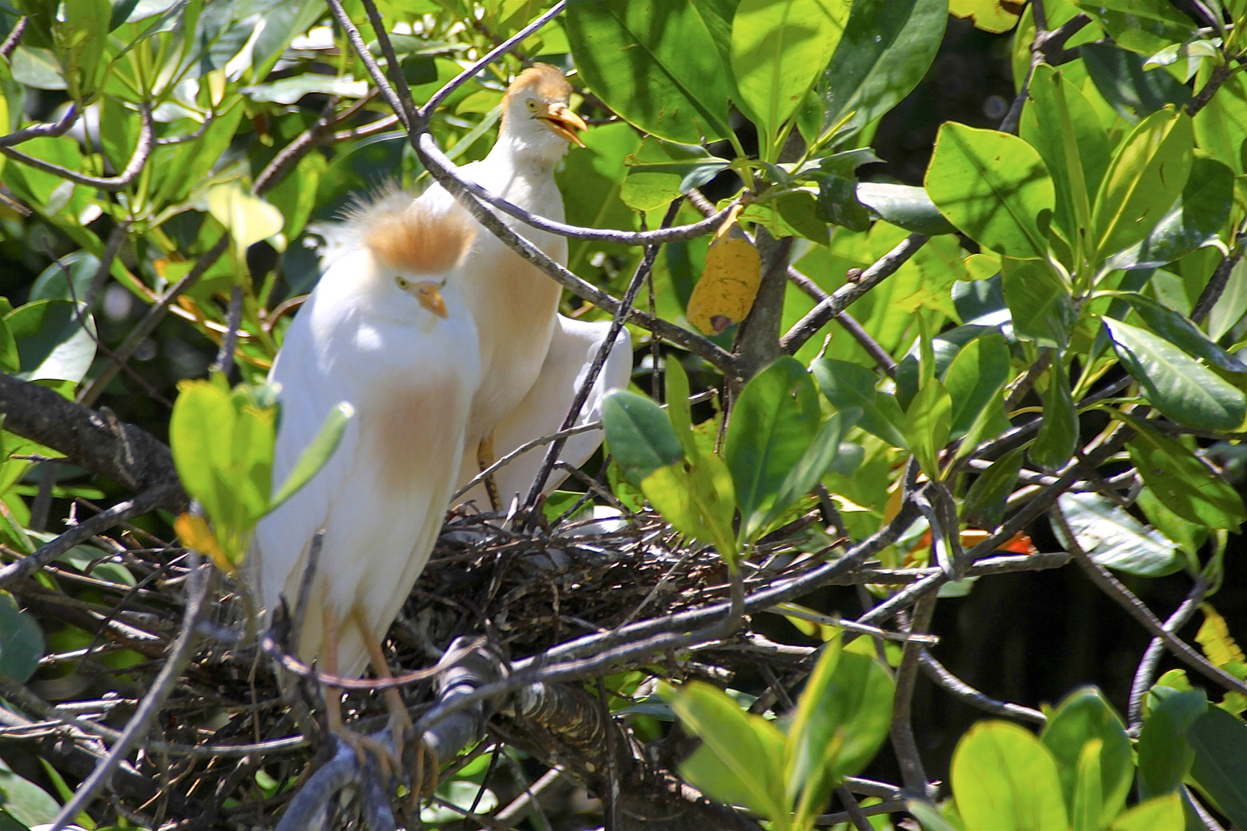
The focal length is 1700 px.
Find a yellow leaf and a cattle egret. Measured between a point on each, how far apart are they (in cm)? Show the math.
Yellow leaf: at (726, 281), depth ~ 124.8 cm
Cattle egret: at (388, 438), depth ~ 135.2 cm
Offset across the image ~ 28.7 cm
Depth offset = 135.2 - 124.8 = 10.4 cm
Distance = sqrt(offset across the image**2 + depth offset**2) = sqrt(28.7**2 + 10.4**2) = 30.5 cm
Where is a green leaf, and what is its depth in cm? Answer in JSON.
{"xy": [1066, 145], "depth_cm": 112.4}
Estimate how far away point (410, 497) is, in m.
1.371
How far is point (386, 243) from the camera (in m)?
1.366
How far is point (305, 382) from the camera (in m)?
1.337
